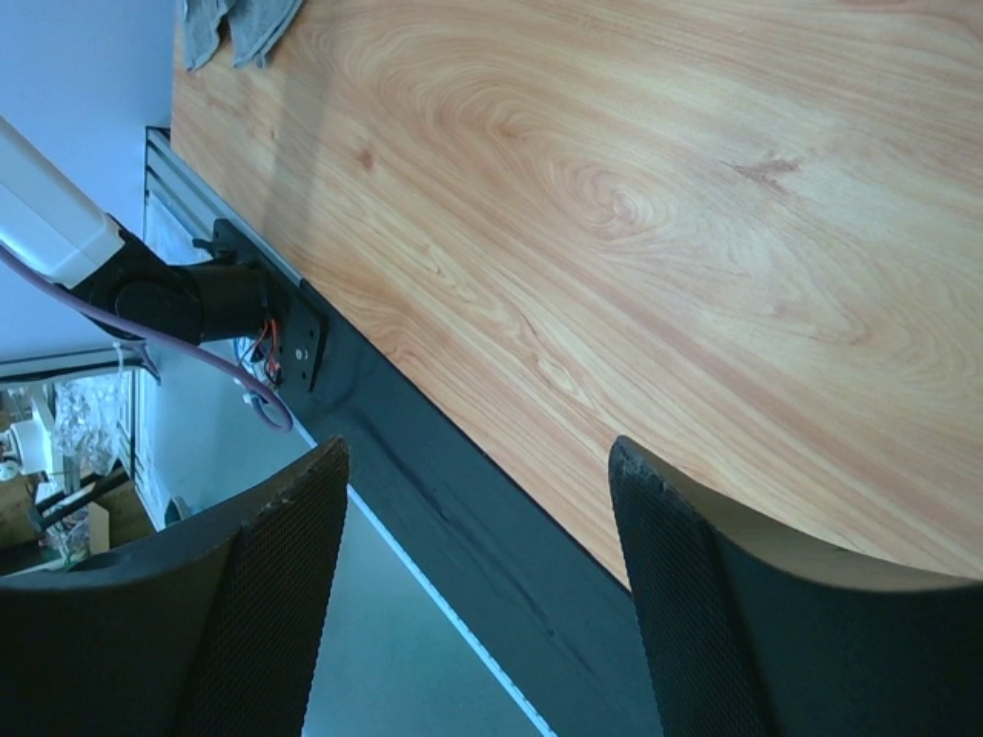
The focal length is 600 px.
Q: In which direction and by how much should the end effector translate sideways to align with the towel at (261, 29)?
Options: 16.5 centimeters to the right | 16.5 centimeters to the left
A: 16.5 centimeters to the left
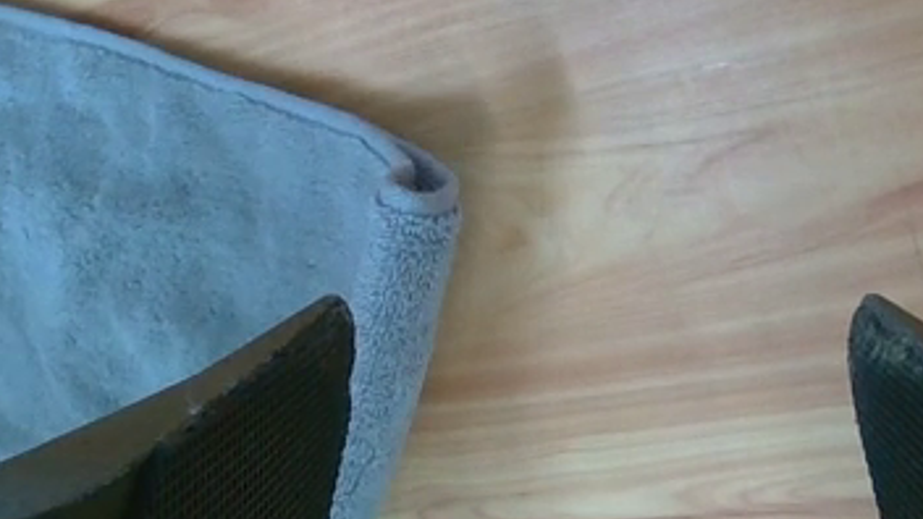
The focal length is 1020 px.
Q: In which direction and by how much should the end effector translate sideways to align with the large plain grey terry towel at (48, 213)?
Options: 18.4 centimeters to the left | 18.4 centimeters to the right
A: 18.4 centimeters to the left
